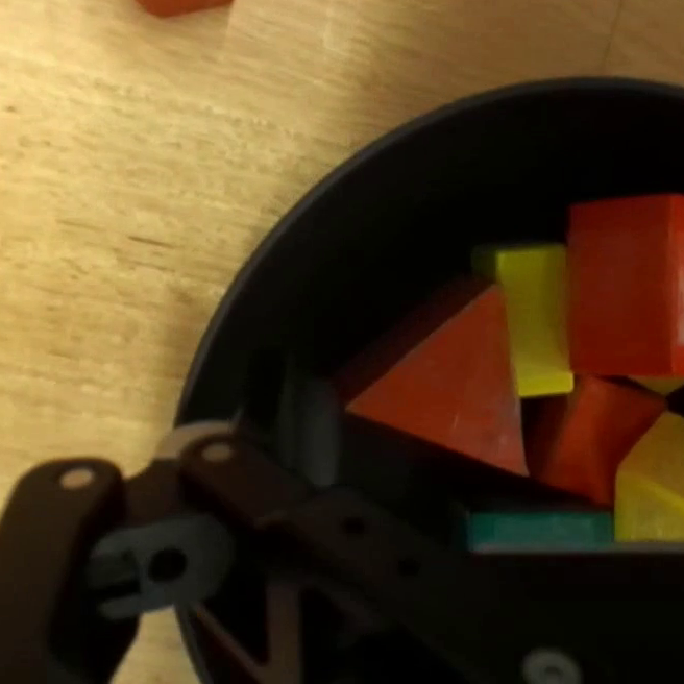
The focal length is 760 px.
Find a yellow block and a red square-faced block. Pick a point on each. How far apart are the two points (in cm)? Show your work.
Yellow block: pixel (528, 268), depth ≈ 19.2 cm
Red square-faced block: pixel (653, 244), depth ≈ 17.3 cm
Gap in the image plane ≈ 2.5 cm
Depth gap = 19.2 − 17.3 = 1.9 cm
Total distance = √(gap in the image plane² + depth gap²) = √(2.5² + 1.9²) = 3.1 cm
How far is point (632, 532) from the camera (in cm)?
20.0
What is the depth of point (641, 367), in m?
0.175
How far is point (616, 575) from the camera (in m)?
0.091
